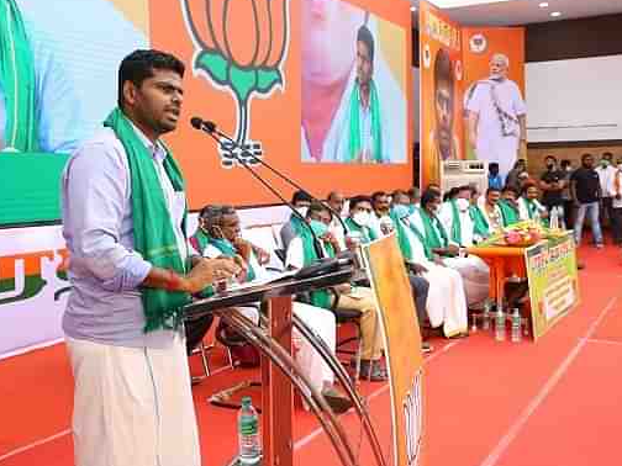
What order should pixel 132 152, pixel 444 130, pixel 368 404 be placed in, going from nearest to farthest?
pixel 132 152
pixel 368 404
pixel 444 130

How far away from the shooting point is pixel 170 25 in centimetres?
551

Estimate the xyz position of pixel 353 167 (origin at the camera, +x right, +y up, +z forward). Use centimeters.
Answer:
(52, 81, 827)

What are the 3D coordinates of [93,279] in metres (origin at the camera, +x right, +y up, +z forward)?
(-0.50, -0.11, 1.57)

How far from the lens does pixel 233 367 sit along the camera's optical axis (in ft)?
14.5

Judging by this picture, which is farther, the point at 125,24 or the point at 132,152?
the point at 125,24

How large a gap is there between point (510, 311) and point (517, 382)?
1.72 metres

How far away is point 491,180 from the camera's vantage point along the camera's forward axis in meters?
11.6

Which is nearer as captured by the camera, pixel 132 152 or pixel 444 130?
pixel 132 152

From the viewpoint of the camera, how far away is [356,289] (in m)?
4.46

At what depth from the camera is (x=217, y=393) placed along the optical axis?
12.4ft

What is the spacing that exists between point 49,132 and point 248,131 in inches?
84.7

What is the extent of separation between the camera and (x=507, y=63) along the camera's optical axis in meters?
12.6

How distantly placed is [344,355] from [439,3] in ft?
29.3

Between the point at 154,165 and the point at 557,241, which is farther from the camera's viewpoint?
the point at 557,241

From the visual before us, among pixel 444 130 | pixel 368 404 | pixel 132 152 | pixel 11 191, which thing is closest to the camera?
pixel 132 152

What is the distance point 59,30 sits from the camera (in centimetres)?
462

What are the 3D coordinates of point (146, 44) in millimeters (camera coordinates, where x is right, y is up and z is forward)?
(-1280, 1463, 5296)

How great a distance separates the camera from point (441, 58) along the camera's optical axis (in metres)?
11.1

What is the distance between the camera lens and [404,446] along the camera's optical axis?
5.02 feet

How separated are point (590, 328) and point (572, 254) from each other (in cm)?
98

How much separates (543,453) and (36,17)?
396 centimetres

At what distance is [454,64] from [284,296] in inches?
428
